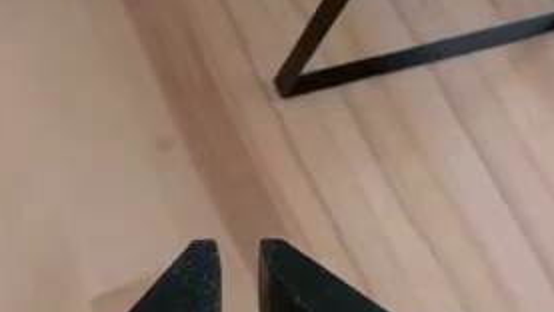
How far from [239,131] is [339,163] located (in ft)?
0.163

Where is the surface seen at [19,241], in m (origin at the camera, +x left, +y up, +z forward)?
(0.103, -0.034, 0.248)

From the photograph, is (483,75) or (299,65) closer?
(299,65)

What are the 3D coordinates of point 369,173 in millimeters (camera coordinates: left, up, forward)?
(-42, -8, 315)

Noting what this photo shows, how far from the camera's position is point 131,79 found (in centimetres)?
29.5

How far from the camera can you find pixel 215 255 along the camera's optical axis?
0.327ft

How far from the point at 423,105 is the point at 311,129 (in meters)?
0.065

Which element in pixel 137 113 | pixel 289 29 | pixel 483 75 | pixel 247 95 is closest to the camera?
pixel 137 113

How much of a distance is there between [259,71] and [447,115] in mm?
100

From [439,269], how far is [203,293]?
0.241 metres

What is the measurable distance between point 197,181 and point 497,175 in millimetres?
154

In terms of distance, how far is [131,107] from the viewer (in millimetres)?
289

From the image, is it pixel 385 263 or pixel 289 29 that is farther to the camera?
pixel 289 29

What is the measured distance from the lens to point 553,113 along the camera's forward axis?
37.1 centimetres

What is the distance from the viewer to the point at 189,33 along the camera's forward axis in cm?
31.5

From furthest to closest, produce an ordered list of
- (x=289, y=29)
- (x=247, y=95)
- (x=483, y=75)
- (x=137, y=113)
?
(x=483, y=75) > (x=289, y=29) > (x=247, y=95) > (x=137, y=113)

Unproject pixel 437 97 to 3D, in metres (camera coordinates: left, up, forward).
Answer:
(-0.081, 0.031, 0.348)

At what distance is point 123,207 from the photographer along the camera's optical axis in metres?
0.269

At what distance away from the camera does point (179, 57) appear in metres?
0.308

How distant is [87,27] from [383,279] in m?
0.178

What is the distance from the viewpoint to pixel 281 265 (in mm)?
96

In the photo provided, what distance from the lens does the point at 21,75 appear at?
0.277m
